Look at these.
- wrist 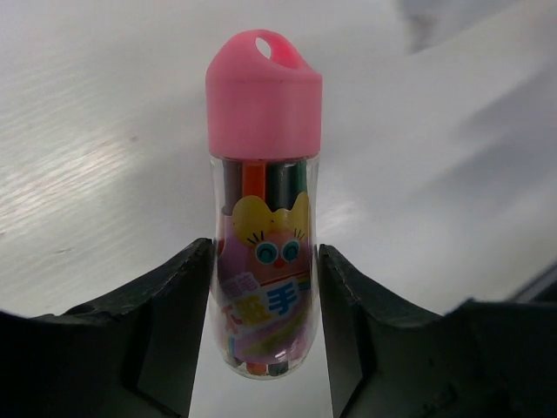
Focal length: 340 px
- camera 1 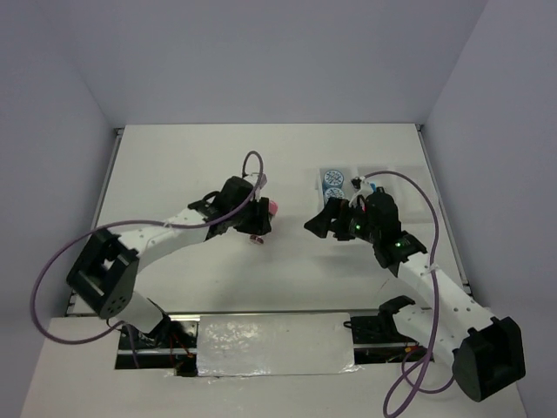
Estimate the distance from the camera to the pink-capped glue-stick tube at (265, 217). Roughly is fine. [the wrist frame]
12cm

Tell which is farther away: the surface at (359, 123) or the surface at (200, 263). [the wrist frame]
the surface at (359, 123)

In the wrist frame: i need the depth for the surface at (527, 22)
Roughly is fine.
28cm

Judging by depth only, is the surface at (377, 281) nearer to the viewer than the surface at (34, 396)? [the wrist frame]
no

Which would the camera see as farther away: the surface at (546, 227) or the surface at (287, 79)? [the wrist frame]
the surface at (546, 227)

